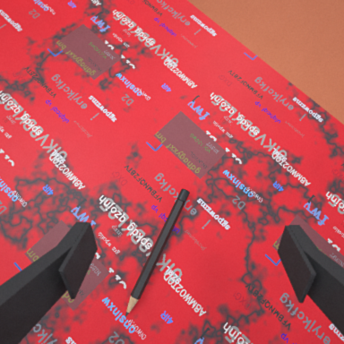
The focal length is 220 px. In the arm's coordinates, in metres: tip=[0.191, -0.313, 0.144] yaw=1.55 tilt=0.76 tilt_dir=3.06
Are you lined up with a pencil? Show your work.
Pencil: at (157, 249)
Going straight down, the gripper lands at: (181, 232)
Gap right in the picture ≈ -0.024 m
Gap up in the picture ≈ -0.015 m
Picture right, in the arm's axes = (cos(yaw), sin(yaw)) = (cos(1.55), sin(1.55)) = (0.021, 1.000)
Picture up, in the arm's axes = (-sin(yaw), cos(yaw)) = (-1.000, 0.021)
Move = gap right · picture right + gap up · picture up = -0.024 · (0.021, 1.000) + (-0.015) · (-1.000, 0.021) = (0.014, -0.024) m
Target = tip + move = (0.191, -0.313) + (0.014, -0.024) = (0.205, -0.337) m
Distance to move = √(0.014² + (-0.024)²) = 0.028 m
Lined up (within 0.02 m)? 0.028 ≥ 0.02, so no
